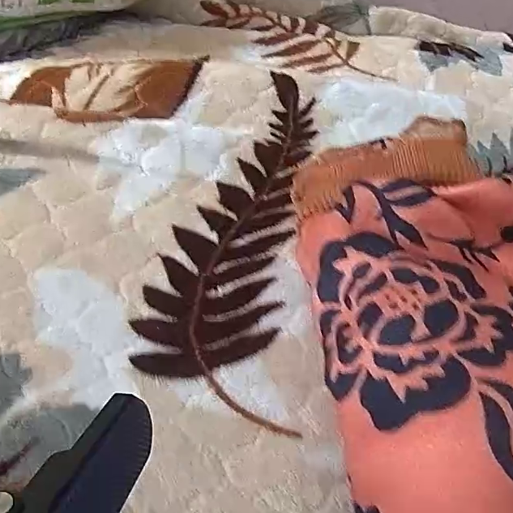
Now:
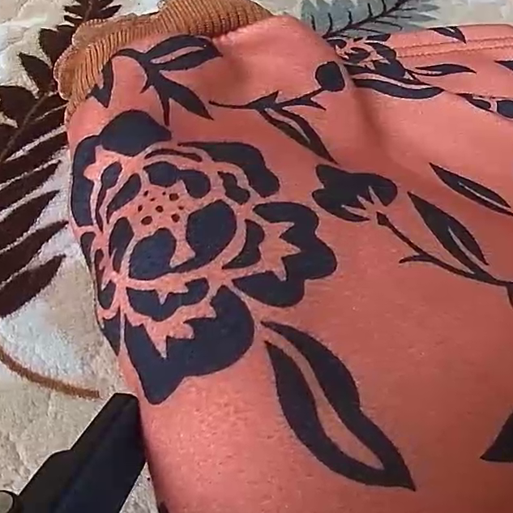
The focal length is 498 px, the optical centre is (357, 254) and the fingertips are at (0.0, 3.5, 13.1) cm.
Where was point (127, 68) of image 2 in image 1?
[365, 196]
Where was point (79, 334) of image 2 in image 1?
[288, 388]
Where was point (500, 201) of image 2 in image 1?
out of view
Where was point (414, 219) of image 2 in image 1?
out of view
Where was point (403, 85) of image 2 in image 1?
out of view
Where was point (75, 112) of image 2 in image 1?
[310, 219]
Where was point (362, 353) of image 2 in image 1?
out of view
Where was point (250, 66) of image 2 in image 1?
[459, 211]
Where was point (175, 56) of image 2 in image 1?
[402, 195]
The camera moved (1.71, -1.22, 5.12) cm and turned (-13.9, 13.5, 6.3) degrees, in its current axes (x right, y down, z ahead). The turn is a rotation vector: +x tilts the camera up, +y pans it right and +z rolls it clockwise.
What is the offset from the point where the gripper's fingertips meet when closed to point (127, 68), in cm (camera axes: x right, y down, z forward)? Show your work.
Match in image 1: (365, 196)
Lens distortion: too large to triangulate
Depth ≈ 12.1 cm
Right of the camera ≈ -6.4 cm
Down from the camera ≈ -5.2 cm
From the fingertips = (right, down, depth) - fingertips = (-6.4, -5.2, 12.1) - (0.0, 3.5, 13.1) = (-6.4, -8.7, -1.0) cm
Between the fingers? no
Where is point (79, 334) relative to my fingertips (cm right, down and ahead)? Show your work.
Match in image 1: (288, 388)
Lens distortion: too large to triangulate
Depth ≈ 13.2 cm
Right of the camera ≈ -8.4 cm
Down from the camera ≈ 2.4 cm
From the fingertips = (right, down, depth) - fingertips = (-8.4, 2.4, 13.2) - (0.0, 3.5, 13.1) = (-8.4, -1.1, 0.1) cm
Between the fingers? no
